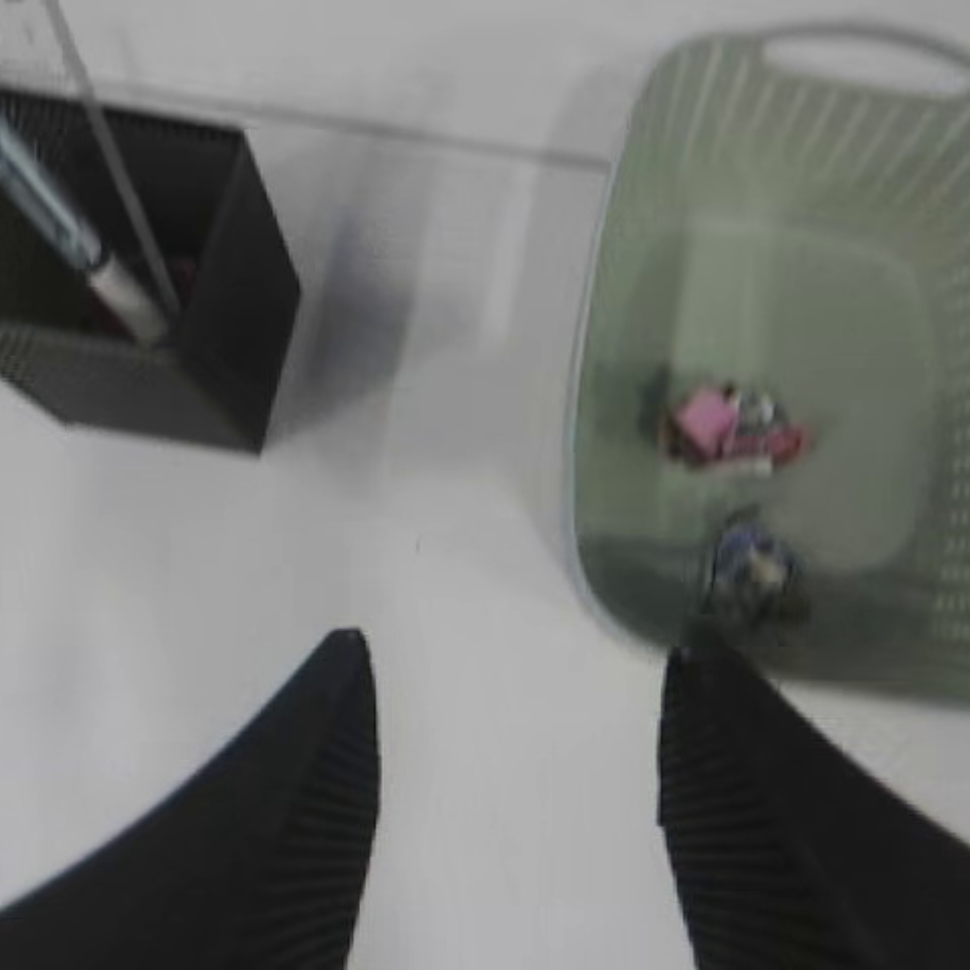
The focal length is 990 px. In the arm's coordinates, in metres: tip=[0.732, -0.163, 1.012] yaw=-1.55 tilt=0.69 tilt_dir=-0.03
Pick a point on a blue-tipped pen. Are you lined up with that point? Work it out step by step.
Blue-tipped pen: at (57, 203)
Spot straight below the gripper: (477, 692)
Offset right in the image ≈ -0.118 m
Offset up in the image ≈ 0.132 m
Image right, in the arm's axes = (cos(yaw), sin(yaw)) = (cos(-1.55), sin(-1.55)) = (0.021, -1.000)
Image up, in the arm's axes = (-sin(yaw), cos(yaw)) = (1.000, 0.021)
Move = offset right × image right + offset up × image up = -0.118 × (0.021, -1.000) + 0.132 × (1.000, 0.021) = (0.130, 0.121) m
Goal = tip + move = (0.732, -0.163) + (0.130, 0.121) = (0.862, -0.042) m
Length of the move = √(0.130² + 0.121²) = 0.178 m
Lined up (within 0.02 m)? 0.178 ≥ 0.02, so no
